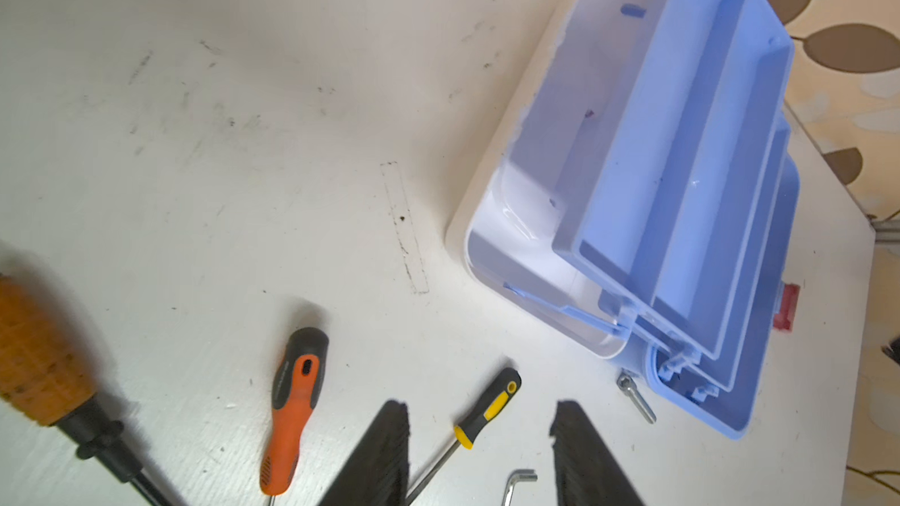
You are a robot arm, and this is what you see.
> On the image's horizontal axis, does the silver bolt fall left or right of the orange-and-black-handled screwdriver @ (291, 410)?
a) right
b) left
a
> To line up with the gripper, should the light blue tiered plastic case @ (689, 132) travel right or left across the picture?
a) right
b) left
b
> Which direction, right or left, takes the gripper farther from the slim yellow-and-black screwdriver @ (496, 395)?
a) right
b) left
b
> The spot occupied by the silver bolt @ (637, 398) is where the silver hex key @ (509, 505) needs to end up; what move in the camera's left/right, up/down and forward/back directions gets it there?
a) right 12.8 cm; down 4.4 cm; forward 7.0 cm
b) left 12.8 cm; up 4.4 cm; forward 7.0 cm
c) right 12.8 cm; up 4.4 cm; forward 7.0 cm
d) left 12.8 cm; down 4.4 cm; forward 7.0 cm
c
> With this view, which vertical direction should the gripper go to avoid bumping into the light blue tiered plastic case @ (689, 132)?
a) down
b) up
a
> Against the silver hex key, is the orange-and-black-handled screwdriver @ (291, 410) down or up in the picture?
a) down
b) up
b
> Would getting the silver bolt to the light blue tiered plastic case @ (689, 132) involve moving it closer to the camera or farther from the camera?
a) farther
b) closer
b
